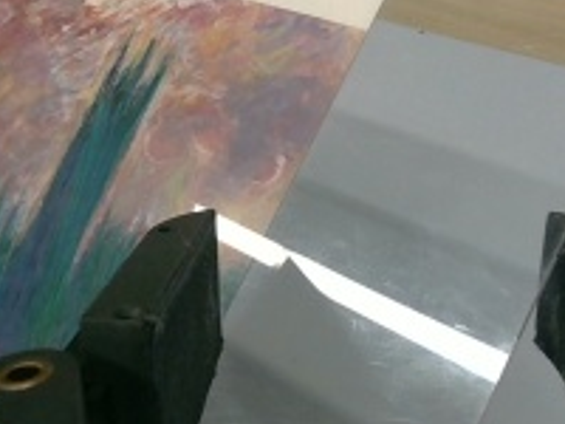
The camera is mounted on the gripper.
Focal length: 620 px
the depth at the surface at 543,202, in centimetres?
around 9.0 cm

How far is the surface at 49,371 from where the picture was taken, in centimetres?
around 6.8 cm

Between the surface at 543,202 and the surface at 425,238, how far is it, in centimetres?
around 1.9 cm

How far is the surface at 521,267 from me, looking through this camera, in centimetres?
around 8.9 cm

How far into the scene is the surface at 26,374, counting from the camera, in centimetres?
around 7.0 cm

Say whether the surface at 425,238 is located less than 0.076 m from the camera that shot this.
nope

